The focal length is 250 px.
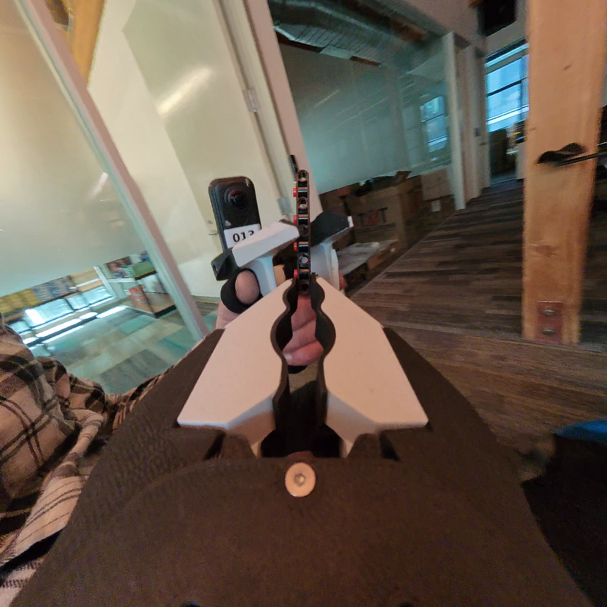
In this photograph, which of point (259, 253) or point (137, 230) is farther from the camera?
point (137, 230)

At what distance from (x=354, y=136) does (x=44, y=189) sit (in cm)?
273.2

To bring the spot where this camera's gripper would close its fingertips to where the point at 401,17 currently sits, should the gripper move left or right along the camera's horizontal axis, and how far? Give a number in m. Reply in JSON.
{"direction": "right", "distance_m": 1.150}

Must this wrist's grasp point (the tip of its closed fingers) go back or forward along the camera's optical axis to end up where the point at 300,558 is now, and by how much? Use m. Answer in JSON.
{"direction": "back", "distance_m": 0.112}

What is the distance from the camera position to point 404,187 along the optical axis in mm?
3180

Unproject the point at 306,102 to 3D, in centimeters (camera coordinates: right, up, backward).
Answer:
(2.9, 176.8, -223.8)

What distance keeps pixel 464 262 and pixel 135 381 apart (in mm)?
3070

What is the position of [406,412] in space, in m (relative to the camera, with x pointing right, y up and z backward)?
(0.027, -0.028, -0.066)

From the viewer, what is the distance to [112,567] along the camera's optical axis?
0.039m

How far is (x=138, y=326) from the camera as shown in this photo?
12.304ft

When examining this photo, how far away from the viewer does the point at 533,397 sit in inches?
38.35

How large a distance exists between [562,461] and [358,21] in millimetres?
4420

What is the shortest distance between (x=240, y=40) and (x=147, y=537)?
211.2 centimetres

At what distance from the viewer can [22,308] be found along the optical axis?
329.3 centimetres

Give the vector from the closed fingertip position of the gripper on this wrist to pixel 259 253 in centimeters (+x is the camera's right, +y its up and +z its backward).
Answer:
(-2.7, 1.6, -0.2)

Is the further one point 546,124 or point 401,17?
point 401,17

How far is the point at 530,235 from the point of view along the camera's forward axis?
1069 millimetres

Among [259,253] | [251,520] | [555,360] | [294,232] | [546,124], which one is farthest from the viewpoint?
[555,360]

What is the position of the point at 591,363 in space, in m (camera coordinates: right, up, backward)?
(1.164, -0.242, -1.028)

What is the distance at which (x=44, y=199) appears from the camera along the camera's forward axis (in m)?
0.935

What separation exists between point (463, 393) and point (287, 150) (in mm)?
1651

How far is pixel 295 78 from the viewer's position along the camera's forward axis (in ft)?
6.612

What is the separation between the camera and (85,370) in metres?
2.751

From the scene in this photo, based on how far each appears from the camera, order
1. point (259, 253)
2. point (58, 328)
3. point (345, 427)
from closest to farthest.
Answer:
point (345, 427) → point (259, 253) → point (58, 328)

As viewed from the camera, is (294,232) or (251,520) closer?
(251,520)

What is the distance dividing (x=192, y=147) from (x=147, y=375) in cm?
190.7

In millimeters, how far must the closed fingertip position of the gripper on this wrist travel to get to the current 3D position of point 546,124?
1300
